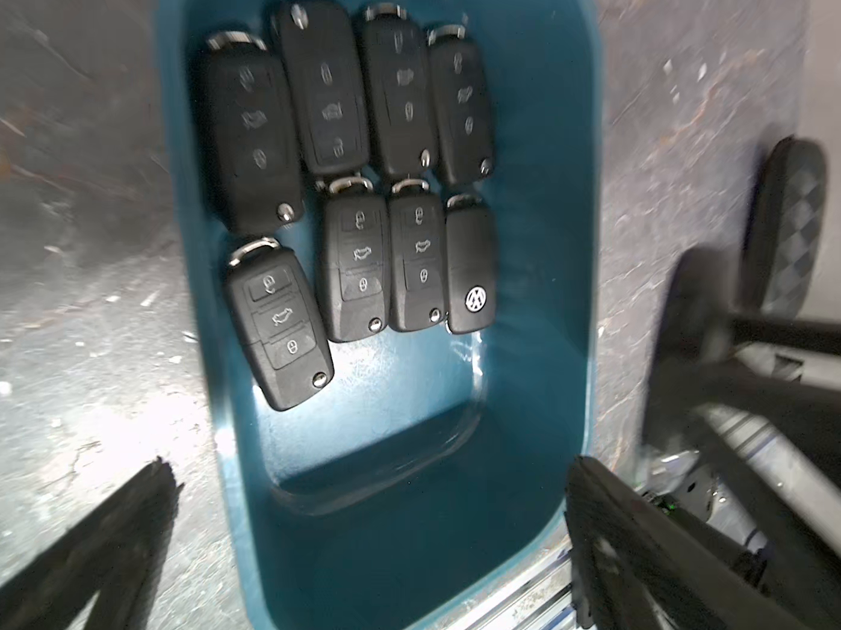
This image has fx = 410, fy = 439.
Input: If you slide a sheet of paper down over the printed photo from its top edge, which of the car key seen at (413, 208) or the fob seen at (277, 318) gets hidden first?
Output: The car key.
Input: Which side should I shove the fob from, right or left, so it slides out of the frame across the more distant side edge?
Output: Left.
Input: Seen from the camera, is the motion left or right when the hand shifts sideways from where the car key seen at (413, 208) is to where the fob is?
Output: Left.
